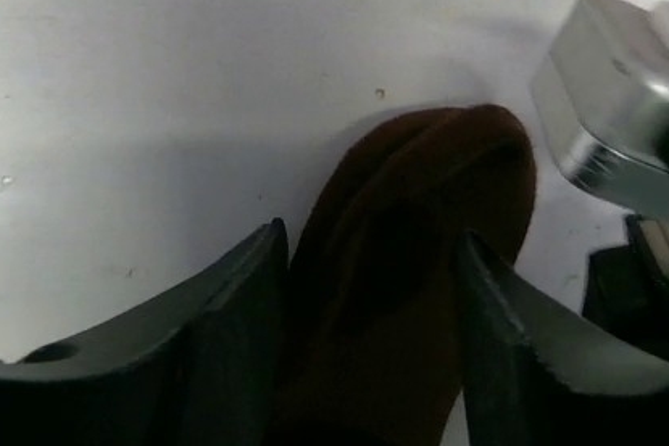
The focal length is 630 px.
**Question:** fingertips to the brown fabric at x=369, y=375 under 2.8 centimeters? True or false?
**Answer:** False

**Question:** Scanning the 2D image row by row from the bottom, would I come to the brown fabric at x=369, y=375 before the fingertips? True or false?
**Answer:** True

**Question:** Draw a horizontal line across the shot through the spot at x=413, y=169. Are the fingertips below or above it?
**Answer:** Below

